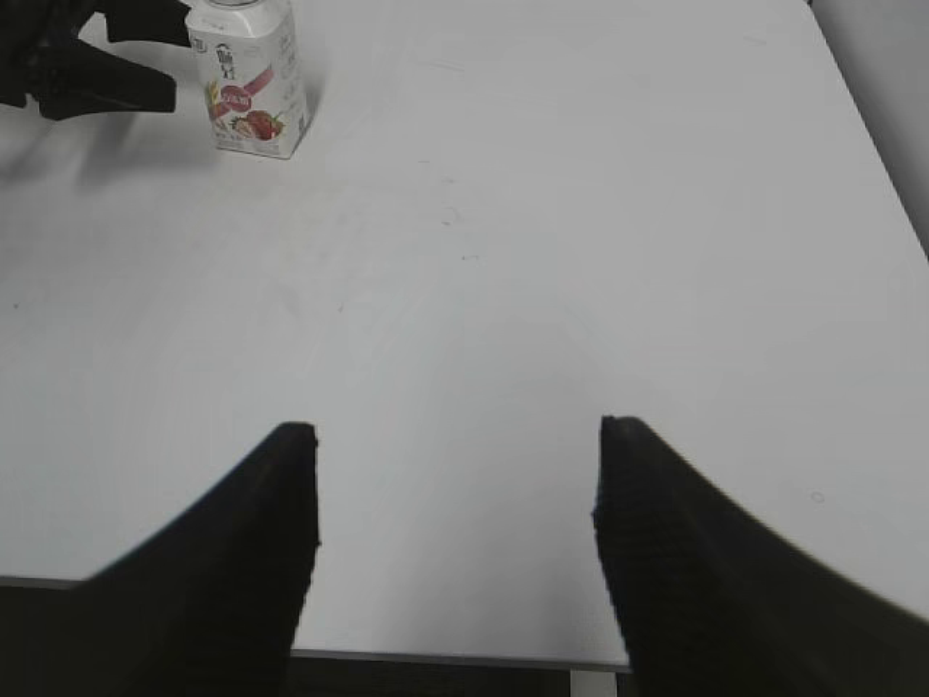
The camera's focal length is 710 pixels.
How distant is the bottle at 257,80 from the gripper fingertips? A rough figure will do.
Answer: 15 inches away.
